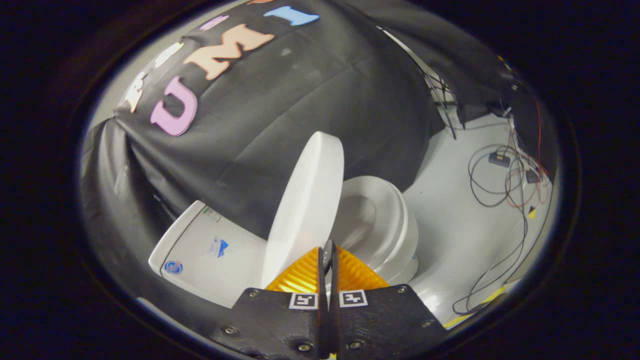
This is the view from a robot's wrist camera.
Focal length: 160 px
- the pale floor at <449, 219> depth: 49.1 centimetres.
- the tank at <199, 249> depth: 30.9 centimetres.
- the spot at pixel <230, 116> depth: 54.1 centimetres.
- the spot at pixel <207, 153> depth: 59.8 centimetres.
- the spot at pixel <385, 130> depth: 65.0 centimetres.
